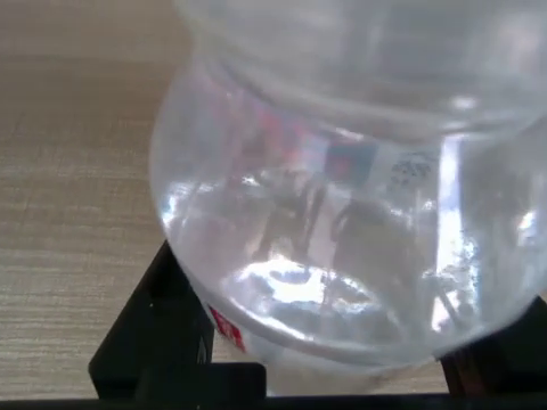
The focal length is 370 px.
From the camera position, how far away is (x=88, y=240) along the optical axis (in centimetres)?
21.9

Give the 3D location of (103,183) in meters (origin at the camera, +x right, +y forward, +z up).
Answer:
(-0.111, 0.242, 0.014)

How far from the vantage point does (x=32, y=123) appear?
262 millimetres

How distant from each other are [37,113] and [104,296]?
0.155m

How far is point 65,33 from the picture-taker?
319 mm

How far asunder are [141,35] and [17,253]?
0.721ft

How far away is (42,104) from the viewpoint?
273 mm

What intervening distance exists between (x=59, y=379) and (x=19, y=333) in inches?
1.31

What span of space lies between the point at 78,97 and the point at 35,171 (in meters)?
0.073

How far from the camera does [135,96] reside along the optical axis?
0.950ft

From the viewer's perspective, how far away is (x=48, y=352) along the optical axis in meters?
0.184

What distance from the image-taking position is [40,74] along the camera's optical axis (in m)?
0.289

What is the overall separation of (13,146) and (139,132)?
8.1cm

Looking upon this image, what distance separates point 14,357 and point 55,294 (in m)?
0.034

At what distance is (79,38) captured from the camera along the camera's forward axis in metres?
0.319

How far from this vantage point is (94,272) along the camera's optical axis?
0.209m

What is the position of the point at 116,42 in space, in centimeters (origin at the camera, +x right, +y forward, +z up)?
(-13.7, 32.2, 14.2)

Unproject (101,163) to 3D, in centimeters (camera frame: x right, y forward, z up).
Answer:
(-11.6, 25.1, 2.8)
